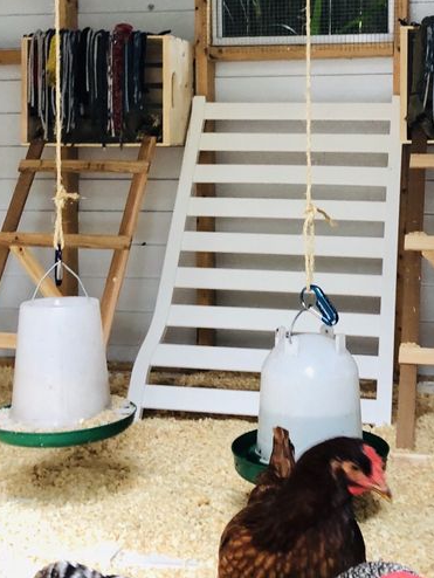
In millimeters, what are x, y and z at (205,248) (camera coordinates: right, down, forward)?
(-57, -205, 4329)

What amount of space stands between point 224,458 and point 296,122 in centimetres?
192

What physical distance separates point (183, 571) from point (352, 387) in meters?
0.78

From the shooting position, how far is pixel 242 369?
4092 millimetres

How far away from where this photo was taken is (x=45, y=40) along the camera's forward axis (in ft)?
14.3

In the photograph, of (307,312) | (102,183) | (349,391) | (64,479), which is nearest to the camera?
(349,391)

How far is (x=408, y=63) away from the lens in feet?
13.0

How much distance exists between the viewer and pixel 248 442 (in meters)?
3.17

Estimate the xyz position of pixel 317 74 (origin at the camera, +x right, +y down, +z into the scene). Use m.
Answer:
(0.55, -1.18, 4.62)

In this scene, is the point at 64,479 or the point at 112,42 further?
the point at 112,42

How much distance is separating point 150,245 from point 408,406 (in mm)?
1880

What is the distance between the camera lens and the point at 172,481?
344 cm

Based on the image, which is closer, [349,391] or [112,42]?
[349,391]

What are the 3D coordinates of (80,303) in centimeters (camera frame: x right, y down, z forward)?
(-42, 4, 269)

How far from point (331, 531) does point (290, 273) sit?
2.35 meters

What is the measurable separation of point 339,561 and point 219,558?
0.32 metres

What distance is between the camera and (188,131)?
4534 mm

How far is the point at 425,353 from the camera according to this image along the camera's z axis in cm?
369

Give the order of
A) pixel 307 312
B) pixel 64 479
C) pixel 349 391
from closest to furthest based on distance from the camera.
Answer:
pixel 349 391 < pixel 64 479 < pixel 307 312

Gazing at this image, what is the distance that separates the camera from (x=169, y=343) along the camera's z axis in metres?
4.75

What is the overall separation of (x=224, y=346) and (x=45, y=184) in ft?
4.69

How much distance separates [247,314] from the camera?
4.24 meters

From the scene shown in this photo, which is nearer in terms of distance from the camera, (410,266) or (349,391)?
(349,391)
